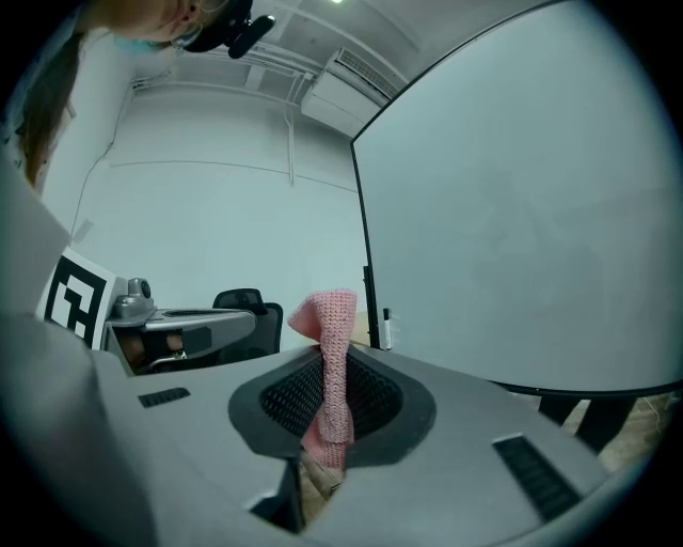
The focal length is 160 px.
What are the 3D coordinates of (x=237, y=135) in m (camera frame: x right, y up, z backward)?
(-0.958, 1.257, -1.099)

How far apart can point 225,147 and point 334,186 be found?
1.131 meters

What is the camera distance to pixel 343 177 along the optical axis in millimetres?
1737

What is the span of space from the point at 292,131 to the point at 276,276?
1.469 m

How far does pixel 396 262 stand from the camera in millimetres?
518

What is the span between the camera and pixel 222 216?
3.335 ft

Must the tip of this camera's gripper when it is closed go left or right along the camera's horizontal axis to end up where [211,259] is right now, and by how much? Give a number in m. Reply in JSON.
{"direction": "left", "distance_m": 0.882}

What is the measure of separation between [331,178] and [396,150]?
134.1 cm

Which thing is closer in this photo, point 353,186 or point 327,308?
point 327,308

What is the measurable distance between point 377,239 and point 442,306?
314 mm

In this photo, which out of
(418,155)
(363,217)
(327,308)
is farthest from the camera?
(363,217)

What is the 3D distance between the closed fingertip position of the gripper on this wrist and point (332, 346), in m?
0.019

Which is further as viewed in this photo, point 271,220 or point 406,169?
point 271,220

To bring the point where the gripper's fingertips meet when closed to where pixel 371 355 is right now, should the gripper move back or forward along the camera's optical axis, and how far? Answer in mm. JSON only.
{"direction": "back", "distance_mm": 19}

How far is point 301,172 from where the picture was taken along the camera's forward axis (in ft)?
4.724

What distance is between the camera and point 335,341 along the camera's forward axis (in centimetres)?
9.0

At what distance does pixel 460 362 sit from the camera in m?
0.330

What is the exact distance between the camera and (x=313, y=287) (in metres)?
1.360

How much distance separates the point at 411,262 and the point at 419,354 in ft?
0.944

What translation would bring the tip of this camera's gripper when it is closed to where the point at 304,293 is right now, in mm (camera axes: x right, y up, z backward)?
(-285, -140, -1204)

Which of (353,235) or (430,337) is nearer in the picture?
(430,337)

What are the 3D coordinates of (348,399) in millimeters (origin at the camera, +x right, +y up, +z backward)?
(5, -80, -85)

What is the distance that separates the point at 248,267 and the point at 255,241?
0.671 ft

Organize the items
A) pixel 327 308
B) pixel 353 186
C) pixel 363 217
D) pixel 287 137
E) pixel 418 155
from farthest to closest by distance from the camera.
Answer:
1. pixel 353 186
2. pixel 287 137
3. pixel 363 217
4. pixel 418 155
5. pixel 327 308

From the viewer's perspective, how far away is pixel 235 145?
42.79 inches

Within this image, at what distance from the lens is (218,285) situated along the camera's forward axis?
96.0 centimetres

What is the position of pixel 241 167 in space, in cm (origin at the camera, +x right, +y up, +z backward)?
(-83.5, 87.1, -111.7)
